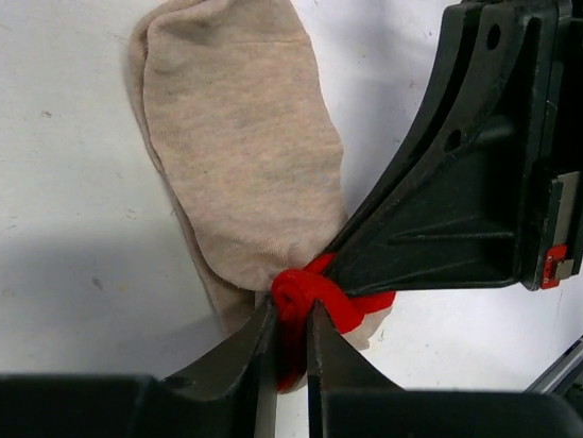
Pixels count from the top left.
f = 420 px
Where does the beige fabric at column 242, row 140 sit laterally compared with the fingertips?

22 mm left

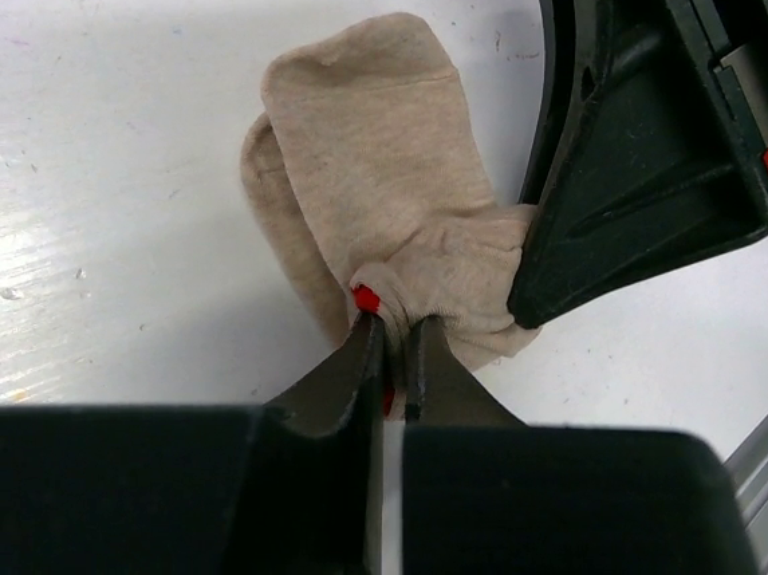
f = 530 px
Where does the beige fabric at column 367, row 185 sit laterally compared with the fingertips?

12 mm left

